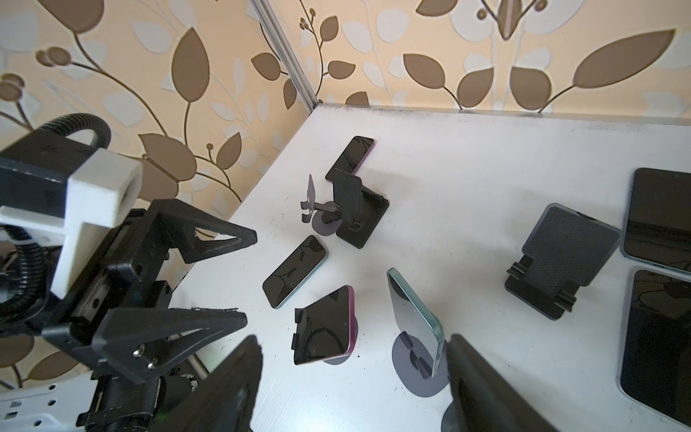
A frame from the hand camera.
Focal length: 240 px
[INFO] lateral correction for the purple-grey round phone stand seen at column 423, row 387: right
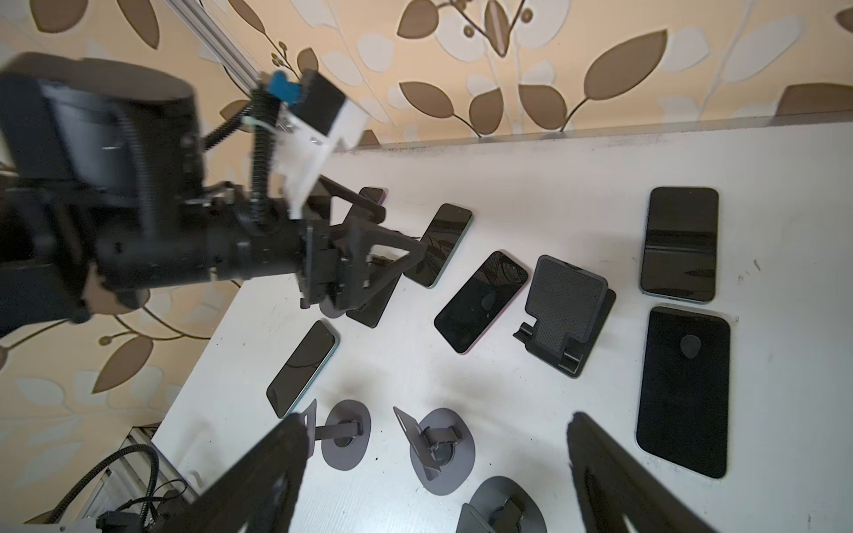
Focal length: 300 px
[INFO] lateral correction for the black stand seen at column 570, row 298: right
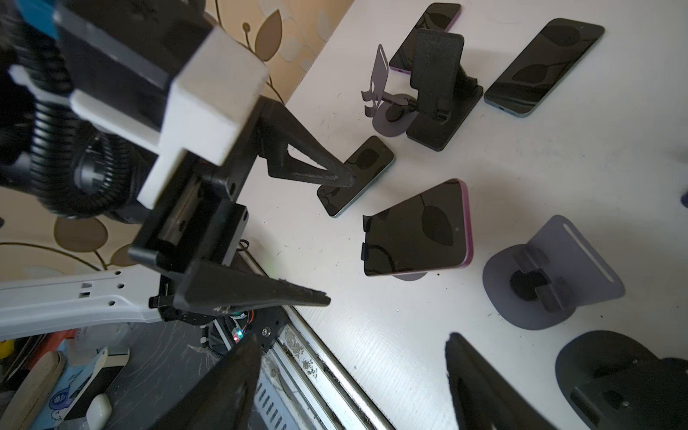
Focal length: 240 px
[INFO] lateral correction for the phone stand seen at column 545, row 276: right
